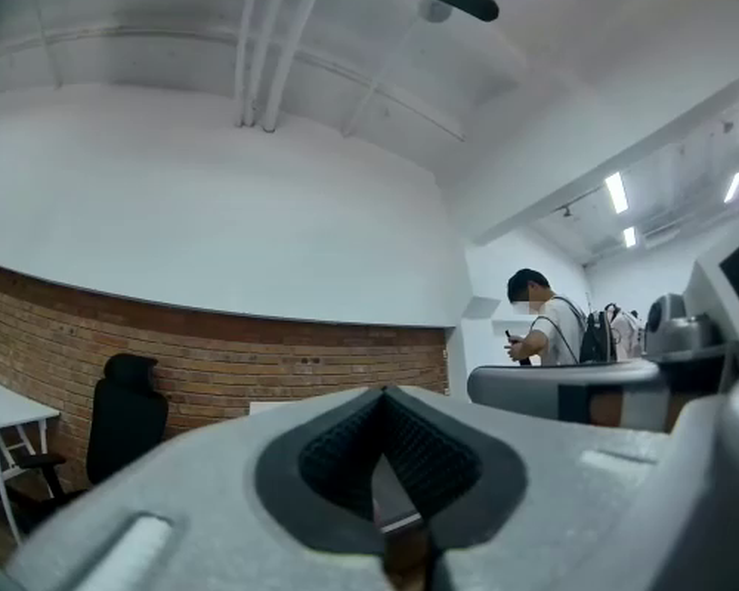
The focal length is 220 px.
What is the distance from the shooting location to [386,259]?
61.64 inches

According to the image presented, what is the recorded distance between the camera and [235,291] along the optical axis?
1.07m

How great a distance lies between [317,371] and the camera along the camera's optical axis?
50.78 inches

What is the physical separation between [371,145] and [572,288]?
479.7 cm

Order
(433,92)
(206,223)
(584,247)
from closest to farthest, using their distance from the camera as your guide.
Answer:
1. (206,223)
2. (433,92)
3. (584,247)

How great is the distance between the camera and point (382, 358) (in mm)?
1509

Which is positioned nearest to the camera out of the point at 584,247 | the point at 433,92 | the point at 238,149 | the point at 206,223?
the point at 206,223

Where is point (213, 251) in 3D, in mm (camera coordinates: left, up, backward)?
(835, 222, -1052)

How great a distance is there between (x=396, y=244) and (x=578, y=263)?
5830 mm

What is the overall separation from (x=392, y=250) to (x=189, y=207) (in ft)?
4.40

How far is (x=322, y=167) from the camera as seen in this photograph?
152.1 cm

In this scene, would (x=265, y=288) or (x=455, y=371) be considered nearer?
(x=265, y=288)

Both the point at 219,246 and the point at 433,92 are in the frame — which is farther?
the point at 433,92

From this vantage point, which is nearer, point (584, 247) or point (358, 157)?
point (358, 157)

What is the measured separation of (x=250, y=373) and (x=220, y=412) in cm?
26.6

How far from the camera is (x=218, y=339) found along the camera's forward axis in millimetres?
1085

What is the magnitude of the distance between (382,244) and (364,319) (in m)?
0.58

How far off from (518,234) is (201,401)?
150.65 inches

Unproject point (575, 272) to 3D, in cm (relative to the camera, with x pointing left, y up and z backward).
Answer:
(-495.2, 48.9, -410.7)

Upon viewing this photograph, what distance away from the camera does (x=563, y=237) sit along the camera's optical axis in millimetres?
3316

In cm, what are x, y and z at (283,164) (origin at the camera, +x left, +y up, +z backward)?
(61.8, 90.7, -136.8)

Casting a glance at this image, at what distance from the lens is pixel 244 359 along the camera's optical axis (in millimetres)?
1126

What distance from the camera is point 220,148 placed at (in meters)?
1.17
